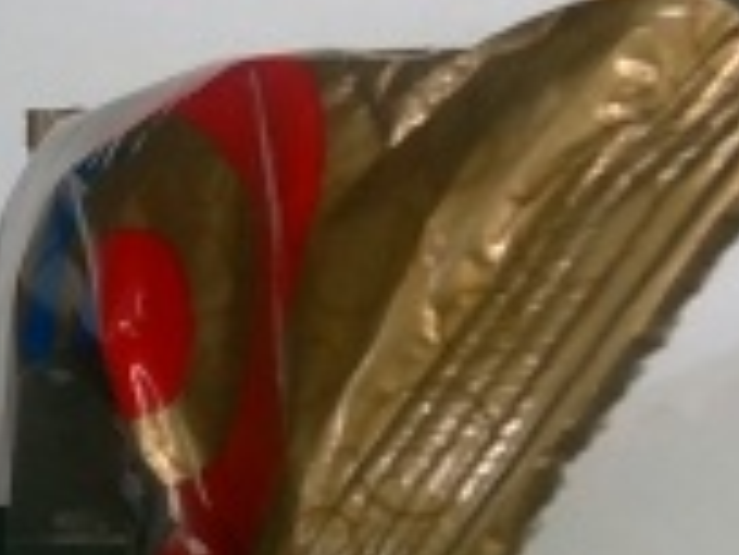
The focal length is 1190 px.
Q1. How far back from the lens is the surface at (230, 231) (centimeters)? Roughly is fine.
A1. ~9 centimeters.

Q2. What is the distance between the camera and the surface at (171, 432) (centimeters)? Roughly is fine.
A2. ~8 centimeters.

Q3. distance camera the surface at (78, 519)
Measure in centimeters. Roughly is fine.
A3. ~8 centimeters.

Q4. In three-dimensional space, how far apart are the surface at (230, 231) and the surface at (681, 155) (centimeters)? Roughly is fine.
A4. ~3 centimeters.

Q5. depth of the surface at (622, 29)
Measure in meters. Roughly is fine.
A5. ~0.08 meters.

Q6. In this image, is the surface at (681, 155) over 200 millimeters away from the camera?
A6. No.

